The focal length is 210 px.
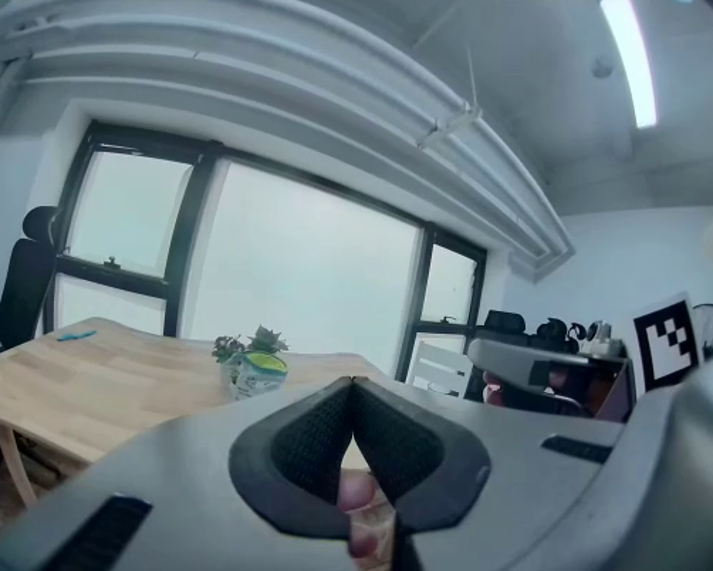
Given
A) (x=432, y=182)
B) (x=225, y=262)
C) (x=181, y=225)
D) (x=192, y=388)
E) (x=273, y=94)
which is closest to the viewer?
(x=192, y=388)

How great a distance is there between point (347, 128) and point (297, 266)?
90.1 centimetres

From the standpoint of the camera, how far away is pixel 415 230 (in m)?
1.787

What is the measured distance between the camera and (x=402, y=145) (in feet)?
3.838

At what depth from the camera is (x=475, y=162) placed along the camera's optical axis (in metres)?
1.129

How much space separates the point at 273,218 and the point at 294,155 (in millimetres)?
406

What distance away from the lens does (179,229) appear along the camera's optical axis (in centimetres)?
93.2

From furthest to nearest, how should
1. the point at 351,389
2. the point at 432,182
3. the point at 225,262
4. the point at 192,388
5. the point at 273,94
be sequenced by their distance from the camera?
the point at 432,182 → the point at 225,262 → the point at 273,94 → the point at 192,388 → the point at 351,389

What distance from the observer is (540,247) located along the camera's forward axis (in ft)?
7.421

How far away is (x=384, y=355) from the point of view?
1757 mm

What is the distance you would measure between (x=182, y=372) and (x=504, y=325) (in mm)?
2051

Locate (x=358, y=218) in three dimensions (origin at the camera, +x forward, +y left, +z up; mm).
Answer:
(1528, -18, 497)

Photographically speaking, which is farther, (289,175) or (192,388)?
(289,175)

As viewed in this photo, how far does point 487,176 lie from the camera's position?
4.056 feet

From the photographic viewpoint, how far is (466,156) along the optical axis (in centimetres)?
109.5

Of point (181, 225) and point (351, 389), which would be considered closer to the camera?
point (351, 389)

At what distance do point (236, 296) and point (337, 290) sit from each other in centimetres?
67.1

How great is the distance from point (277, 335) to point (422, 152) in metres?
1.336

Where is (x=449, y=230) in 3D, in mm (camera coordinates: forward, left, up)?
(1870, -864, 501)

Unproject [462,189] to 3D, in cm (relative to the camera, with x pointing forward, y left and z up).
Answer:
(150.5, -83.6, 74.4)

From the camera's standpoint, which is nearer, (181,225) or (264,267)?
(181,225)

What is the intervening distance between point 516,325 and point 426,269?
2.926 ft

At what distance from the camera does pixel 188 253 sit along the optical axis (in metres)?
0.965
